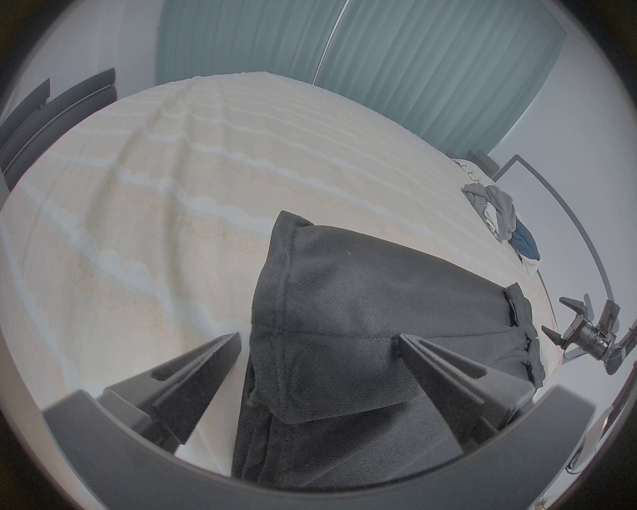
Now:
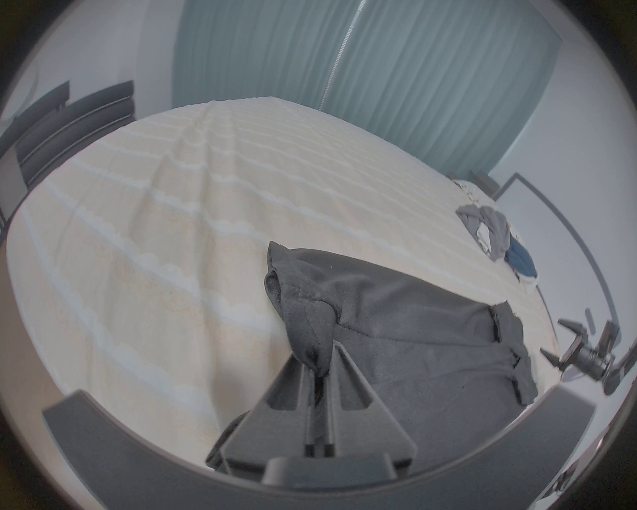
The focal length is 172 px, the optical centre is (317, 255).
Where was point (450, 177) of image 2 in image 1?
[449, 155]
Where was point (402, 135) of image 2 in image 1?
[400, 111]
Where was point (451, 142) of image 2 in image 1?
[450, 120]
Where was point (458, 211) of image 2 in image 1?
[464, 190]
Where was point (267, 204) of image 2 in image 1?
[267, 173]
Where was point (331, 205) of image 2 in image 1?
[343, 176]
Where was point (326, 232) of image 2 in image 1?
[342, 207]
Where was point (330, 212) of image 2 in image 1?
[344, 183]
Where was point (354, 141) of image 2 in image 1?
[354, 114]
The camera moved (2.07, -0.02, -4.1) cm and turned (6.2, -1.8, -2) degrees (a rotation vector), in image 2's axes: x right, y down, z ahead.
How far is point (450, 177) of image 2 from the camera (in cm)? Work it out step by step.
In image 1: (449, 155)
Lens distortion: too large to triangulate
Depth by eye ≈ 132.5 cm
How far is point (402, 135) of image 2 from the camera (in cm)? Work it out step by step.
In image 1: (400, 111)
Lens distortion: too large to triangulate
Depth by eye ≈ 117.1 cm
